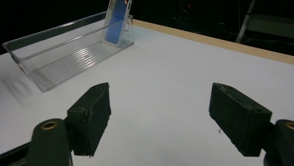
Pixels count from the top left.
Input: Am I right that the surface at 172,39 is closer to the camera than the tray at 52,69, or not?
a) No b) Yes
Output: a
Input: Using depth, how far is the surface at 196,67 from the tray at 52,69?
a) 25.3 inches b) 12.4 inches
Output: b
Input: Between the surface at 56,20 and the surface at 61,47, what's the distance?
a) 21.3 inches b) 43.2 inches
Output: a
Input: depth of the surface at 108,13
a) 16.2 inches b) 53.8 inches c) 29.6 inches d) 8.9 inches
Output: a
